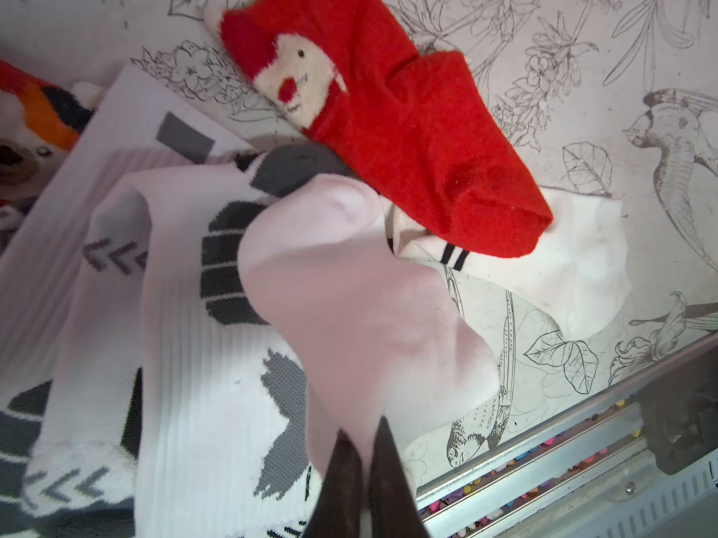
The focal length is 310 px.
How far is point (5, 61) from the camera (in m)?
0.144
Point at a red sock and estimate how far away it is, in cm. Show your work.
Location: (318, 43)
Edges: (350, 166), (441, 52)
Span in pixels = sqrt((441 - 350)^2 + (166 - 52)^2) = 146 px
Actual span: about 7.6 cm
Depth = focal length * actual span / span in pixels = 310 * 7.6 / 146 = 16.1 cm
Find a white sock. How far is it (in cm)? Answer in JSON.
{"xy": [571, 278], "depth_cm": 21.6}
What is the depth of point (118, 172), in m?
0.135
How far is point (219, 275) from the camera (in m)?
0.145
